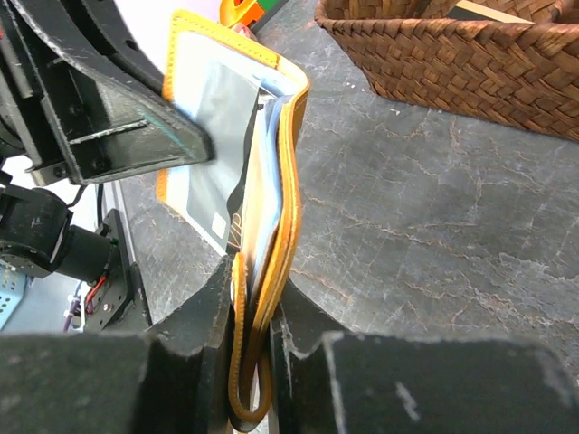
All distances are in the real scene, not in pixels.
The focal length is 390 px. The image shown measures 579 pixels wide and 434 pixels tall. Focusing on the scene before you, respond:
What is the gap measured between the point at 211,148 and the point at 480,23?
0.123m

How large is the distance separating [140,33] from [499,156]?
626 millimetres

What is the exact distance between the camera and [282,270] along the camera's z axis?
0.091 m

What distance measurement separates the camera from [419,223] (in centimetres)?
23.5

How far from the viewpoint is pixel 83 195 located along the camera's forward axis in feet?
2.335

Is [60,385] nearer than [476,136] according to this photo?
Yes

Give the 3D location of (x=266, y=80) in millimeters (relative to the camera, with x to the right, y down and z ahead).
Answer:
(-8, -48, 137)

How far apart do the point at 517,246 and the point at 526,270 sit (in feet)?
0.041

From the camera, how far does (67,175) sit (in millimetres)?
201

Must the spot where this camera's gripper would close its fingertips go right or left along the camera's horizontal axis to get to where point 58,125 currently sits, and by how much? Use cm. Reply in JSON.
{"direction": "left", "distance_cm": 10.0}

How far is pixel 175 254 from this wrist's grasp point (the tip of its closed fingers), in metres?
0.278

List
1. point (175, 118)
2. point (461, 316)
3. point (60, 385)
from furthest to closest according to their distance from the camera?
point (461, 316) → point (175, 118) → point (60, 385)

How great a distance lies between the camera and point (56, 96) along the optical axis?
0.182 m

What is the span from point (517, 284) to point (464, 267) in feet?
0.082

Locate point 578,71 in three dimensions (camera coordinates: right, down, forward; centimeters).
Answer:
(10.5, -5.3, 15.2)

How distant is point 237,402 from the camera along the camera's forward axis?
8.8 cm

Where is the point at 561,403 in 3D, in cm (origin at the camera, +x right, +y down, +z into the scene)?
(2.1, 1.5, 3.2)

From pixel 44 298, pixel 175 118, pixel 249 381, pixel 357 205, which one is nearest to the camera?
pixel 249 381

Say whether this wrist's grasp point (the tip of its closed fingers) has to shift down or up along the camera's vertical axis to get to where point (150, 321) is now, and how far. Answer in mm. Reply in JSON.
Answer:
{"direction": "down", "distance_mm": 89}

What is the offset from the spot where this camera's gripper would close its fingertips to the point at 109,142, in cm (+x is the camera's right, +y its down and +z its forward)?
(-7.9, -5.6, 4.9)

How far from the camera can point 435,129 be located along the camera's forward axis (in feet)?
0.837

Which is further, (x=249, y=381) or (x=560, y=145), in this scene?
(x=560, y=145)

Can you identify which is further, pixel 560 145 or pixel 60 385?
pixel 560 145

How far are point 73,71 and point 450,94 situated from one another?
0.668 feet

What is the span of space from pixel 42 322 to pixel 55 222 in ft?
0.894

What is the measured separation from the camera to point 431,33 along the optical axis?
0.190 meters

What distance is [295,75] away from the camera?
5.12 inches
